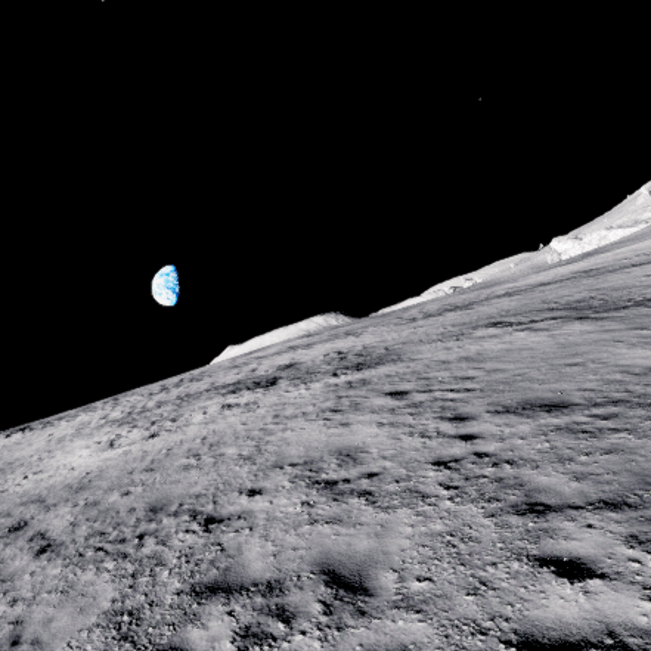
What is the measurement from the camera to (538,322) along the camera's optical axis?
1943 cm

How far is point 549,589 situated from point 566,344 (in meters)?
11.1

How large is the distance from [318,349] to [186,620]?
31.1 metres

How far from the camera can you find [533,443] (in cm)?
784

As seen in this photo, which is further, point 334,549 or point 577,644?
point 334,549

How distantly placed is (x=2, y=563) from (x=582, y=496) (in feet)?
34.0

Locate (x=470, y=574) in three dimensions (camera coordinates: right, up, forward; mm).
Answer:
(1518, -2586, 5155)

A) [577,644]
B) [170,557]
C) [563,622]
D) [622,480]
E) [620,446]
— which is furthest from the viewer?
[170,557]

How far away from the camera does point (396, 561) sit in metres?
5.76

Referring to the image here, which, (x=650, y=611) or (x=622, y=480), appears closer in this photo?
(x=650, y=611)

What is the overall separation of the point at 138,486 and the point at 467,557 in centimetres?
943

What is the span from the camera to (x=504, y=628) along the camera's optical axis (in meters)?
4.33

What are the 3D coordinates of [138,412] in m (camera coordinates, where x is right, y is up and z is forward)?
(-13.16, -6.01, 34.20)

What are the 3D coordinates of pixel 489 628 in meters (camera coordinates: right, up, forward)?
(1.45, -2.64, 4.38)

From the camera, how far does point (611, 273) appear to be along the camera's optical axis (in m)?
29.0

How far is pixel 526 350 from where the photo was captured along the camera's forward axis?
14894 millimetres

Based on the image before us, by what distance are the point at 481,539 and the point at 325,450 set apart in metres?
5.13

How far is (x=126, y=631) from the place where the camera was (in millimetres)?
5972

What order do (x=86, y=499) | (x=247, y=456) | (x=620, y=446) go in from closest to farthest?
(x=620, y=446), (x=247, y=456), (x=86, y=499)

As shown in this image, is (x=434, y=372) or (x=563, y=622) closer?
(x=563, y=622)

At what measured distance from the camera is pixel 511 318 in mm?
22682

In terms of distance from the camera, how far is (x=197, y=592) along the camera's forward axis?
634 centimetres

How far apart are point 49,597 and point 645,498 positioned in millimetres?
8276
